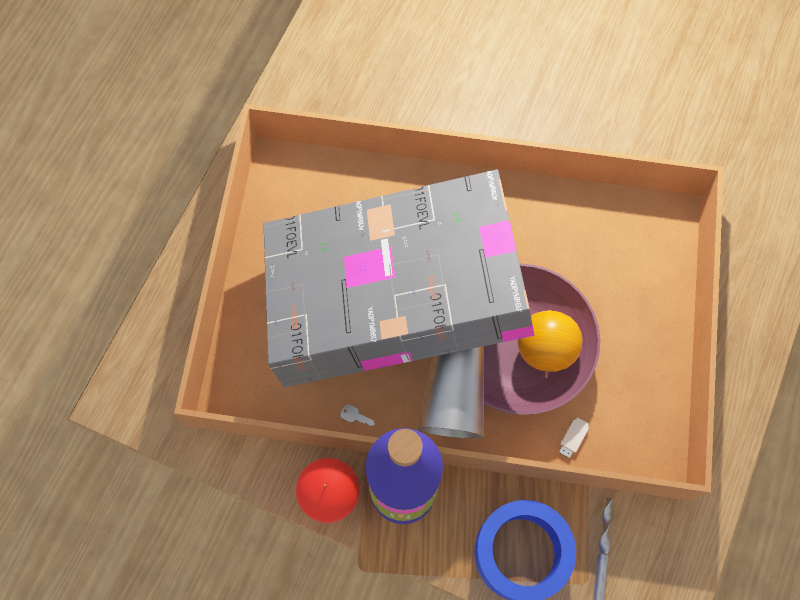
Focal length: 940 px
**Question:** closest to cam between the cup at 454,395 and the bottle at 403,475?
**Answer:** The bottle.

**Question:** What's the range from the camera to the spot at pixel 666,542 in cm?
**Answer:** 108.2 centimeters.

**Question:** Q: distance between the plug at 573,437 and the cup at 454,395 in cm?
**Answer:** 18.1 centimeters.

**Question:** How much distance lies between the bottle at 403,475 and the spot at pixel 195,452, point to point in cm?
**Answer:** 34.6 centimeters.

